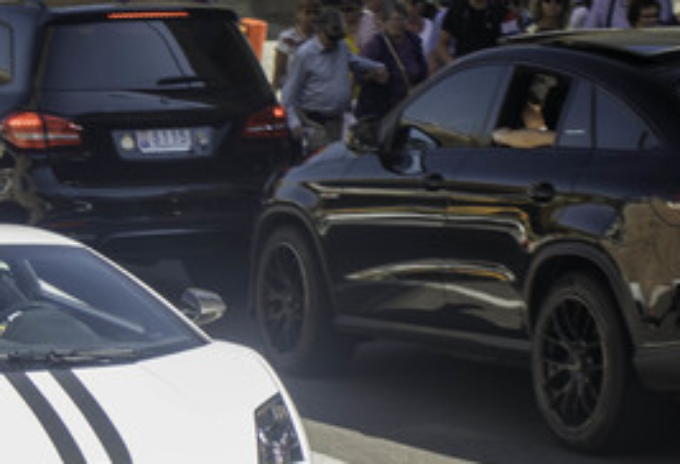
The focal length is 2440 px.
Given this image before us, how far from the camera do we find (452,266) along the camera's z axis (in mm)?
11911

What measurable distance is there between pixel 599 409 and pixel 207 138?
4.72 metres

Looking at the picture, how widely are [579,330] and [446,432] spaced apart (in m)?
0.93

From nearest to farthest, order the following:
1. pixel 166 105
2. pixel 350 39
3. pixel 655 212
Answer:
1. pixel 655 212
2. pixel 166 105
3. pixel 350 39

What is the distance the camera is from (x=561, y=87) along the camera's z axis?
1145cm

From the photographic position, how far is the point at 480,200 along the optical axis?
1168cm

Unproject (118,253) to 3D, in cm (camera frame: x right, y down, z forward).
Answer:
(-132, 13, 1451)

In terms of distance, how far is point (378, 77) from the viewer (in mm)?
17215

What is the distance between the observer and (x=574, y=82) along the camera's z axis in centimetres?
1133

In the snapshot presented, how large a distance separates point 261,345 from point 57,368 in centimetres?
579

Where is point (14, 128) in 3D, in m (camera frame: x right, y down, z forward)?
(-1.95, -0.62, 14.54)

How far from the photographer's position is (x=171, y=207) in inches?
578

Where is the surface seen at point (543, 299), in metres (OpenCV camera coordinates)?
(0.93, 0.31, 11.25)

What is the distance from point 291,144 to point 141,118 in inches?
46.8

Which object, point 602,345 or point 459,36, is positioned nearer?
point 602,345

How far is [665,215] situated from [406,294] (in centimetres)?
223

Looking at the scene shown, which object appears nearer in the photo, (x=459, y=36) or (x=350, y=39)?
(x=459, y=36)

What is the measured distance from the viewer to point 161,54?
14.9m

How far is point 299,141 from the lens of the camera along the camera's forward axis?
16221 millimetres

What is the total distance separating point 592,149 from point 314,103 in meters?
6.82

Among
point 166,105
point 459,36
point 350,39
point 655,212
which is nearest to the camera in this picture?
point 655,212

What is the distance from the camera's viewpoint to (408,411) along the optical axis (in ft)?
39.7
